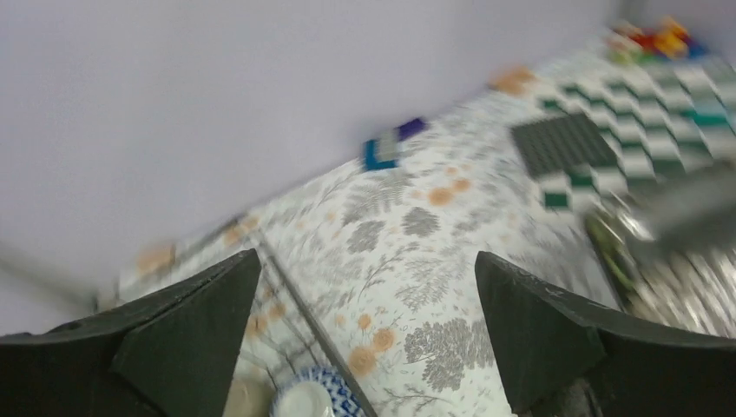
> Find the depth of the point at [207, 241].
678 millimetres.
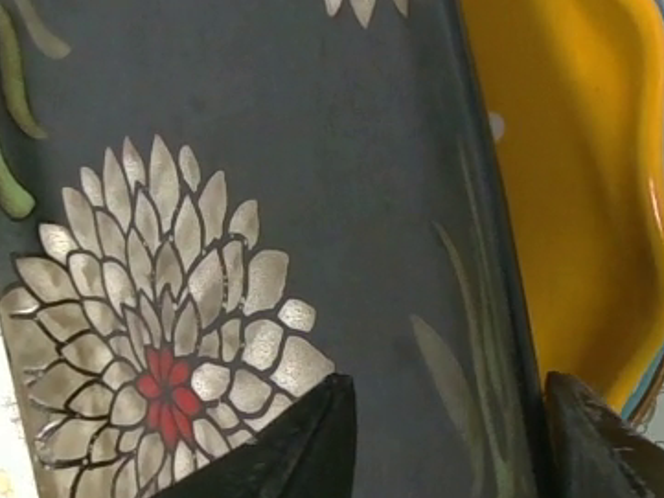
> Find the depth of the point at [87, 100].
237 millimetres.
